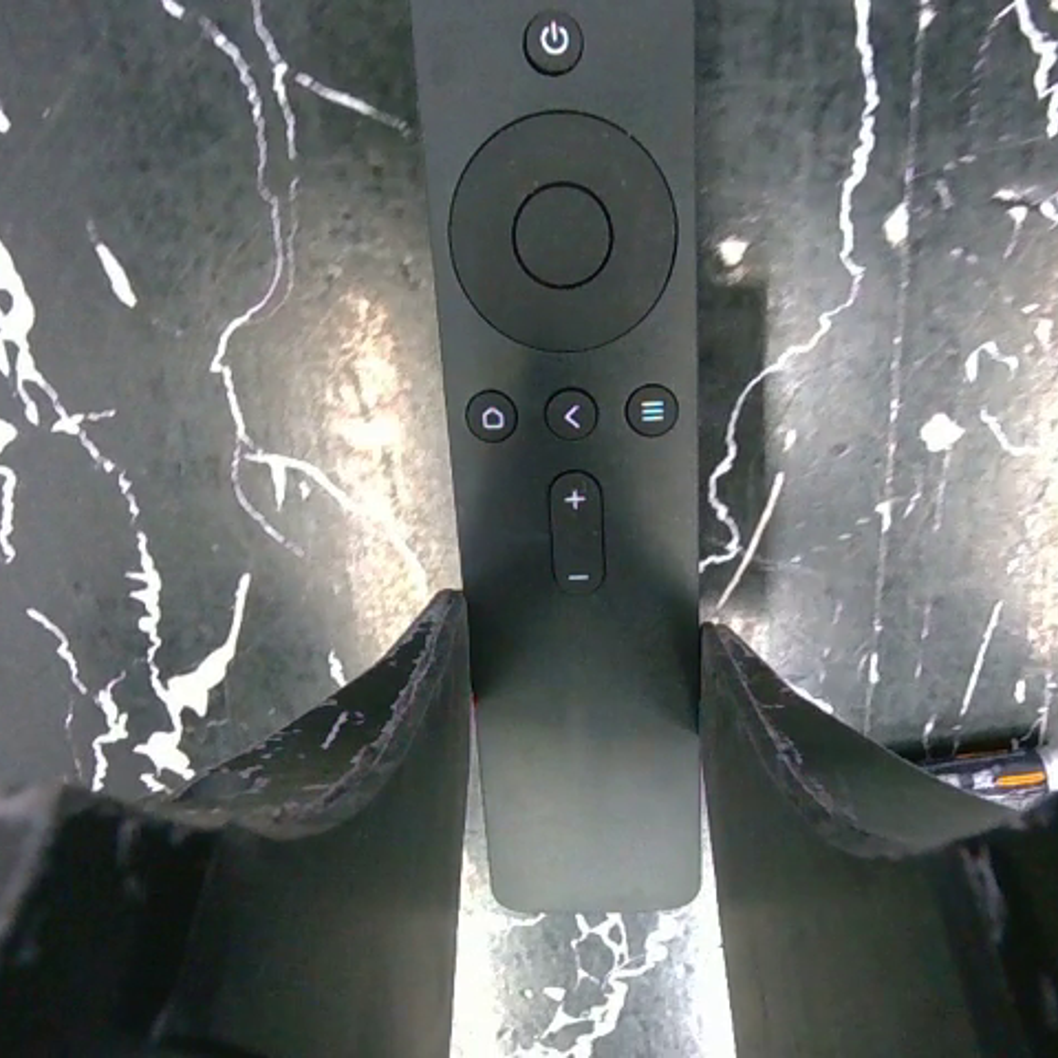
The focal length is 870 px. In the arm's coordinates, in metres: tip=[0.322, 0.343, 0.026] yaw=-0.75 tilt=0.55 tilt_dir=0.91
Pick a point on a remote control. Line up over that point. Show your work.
Remote control: pixel (554, 111)
Where the gripper would land: (600, 650)
Gap right in the picture ≈ -0.005 m
Gap up in the picture ≈ 0.084 m
Picture right, in the arm's axes = (cos(yaw), sin(yaw)) = (cos(-0.75), sin(-0.75)) = (0.732, -0.682)
Picture up, in the arm's axes = (-sin(yaw), cos(yaw)) = (0.682, 0.732)
Move = gap right * picture right + gap up * picture up = -0.005 * (0.732, -0.682) + 0.084 * (0.682, 0.732) = (0.054, 0.065) m
New position = tip + move = (0.322, 0.343) + (0.054, 0.065) = (0.376, 0.408) m
Distance to move = sqrt(0.054^2 + 0.065^2) = 0.085 m
Already lined up (within 0.02 m)? 0.085 >= 0.02, so no
